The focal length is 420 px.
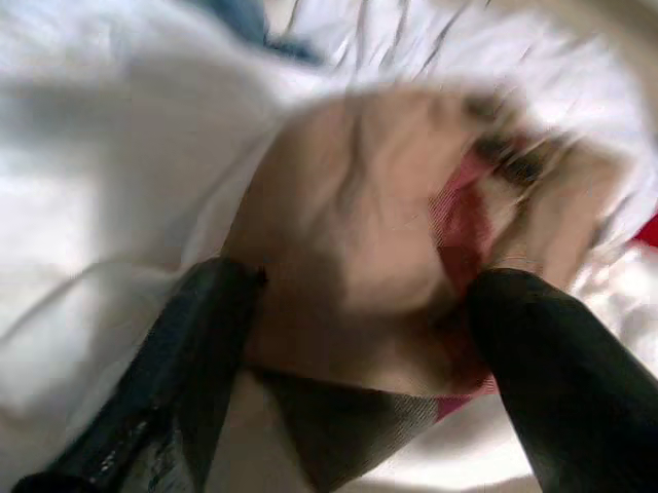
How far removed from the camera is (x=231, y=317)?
0.09m

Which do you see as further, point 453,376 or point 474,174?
point 474,174

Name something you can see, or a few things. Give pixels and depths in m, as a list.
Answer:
- bunched tan garment [361,237]: 0.103 m

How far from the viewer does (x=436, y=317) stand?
0.10 m

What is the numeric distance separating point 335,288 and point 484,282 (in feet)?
0.12

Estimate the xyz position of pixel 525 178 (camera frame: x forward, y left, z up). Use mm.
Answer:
(108, -52, 16)

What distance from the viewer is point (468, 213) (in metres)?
0.11

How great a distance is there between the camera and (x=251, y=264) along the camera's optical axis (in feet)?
0.34

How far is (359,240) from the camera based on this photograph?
0.10 metres

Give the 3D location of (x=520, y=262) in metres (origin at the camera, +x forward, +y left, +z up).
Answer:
(0.117, -0.054, -0.006)

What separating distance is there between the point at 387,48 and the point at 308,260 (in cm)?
18.9

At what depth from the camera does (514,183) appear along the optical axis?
0.353ft

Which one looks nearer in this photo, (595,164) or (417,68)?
(595,164)

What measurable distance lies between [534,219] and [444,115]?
1.44 inches

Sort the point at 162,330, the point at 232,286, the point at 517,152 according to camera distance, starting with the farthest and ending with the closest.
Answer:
the point at 517,152
the point at 232,286
the point at 162,330

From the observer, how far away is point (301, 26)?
0.23 metres

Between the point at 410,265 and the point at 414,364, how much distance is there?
0.02 m

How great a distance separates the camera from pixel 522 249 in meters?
0.11
